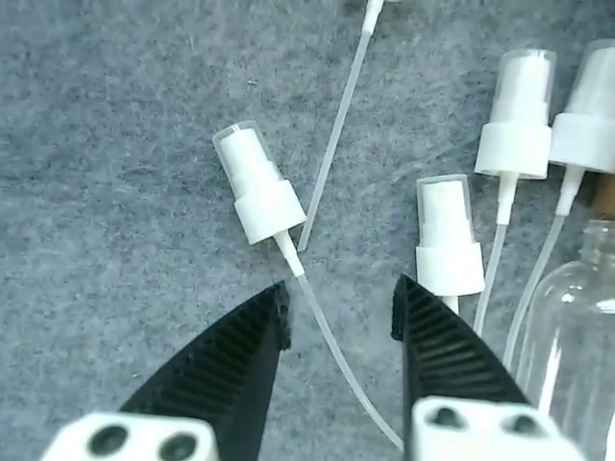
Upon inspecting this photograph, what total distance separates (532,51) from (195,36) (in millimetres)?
116

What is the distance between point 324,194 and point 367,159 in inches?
0.81

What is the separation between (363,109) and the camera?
160 millimetres

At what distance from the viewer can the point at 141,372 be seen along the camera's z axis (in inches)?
7.00

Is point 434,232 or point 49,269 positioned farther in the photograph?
point 49,269

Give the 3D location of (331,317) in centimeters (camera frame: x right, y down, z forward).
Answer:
(1.0, 3.4, 17.1)

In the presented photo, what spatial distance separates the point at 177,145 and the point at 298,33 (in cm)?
6.1

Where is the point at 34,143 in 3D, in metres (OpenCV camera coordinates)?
(-0.105, -0.033, 0.168)

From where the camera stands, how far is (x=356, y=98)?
160mm

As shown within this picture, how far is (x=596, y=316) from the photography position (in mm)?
165

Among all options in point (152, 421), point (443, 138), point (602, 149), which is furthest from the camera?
point (443, 138)

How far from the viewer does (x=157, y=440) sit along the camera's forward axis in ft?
0.236

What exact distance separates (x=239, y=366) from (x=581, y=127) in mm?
129

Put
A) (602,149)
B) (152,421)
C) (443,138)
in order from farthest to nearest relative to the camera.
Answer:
(443,138) > (602,149) > (152,421)

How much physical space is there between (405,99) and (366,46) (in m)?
0.024

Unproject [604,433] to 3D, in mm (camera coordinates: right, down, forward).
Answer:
(118, 80, 170)

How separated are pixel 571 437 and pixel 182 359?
0.160 metres

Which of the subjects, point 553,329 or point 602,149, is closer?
point 602,149

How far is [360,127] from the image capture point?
0.529 ft

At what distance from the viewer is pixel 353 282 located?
0.554ft

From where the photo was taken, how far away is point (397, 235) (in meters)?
0.166

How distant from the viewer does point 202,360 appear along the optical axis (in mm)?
99
